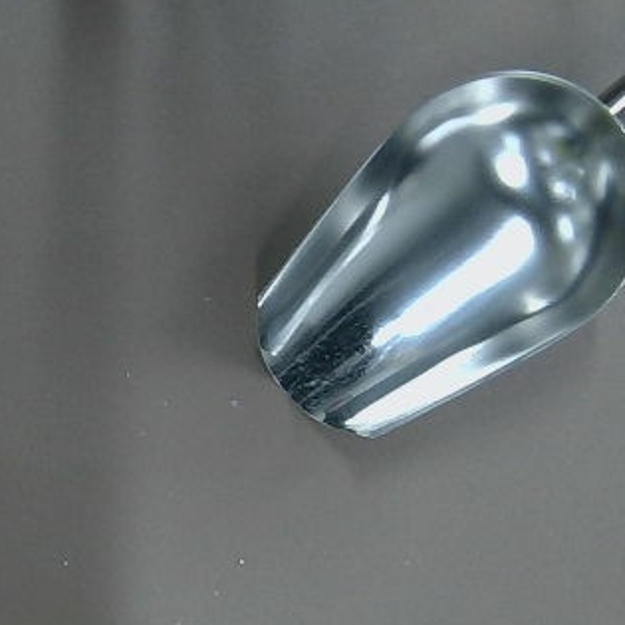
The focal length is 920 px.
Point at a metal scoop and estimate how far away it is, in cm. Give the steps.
Pixel: (447, 249)
Opposite edges: (497, 73), (618, 290)
Size in the image = √((618 - 497)² + (290 - 73)²) = 248 px
Actual size ≈ 9.0 cm
Depth = focal length · actual size / size in the image = 920 · 9.0 / 248 = 33.4 cm
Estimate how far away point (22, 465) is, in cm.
37.2
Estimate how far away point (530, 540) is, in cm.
36.6
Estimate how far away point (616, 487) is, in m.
0.366
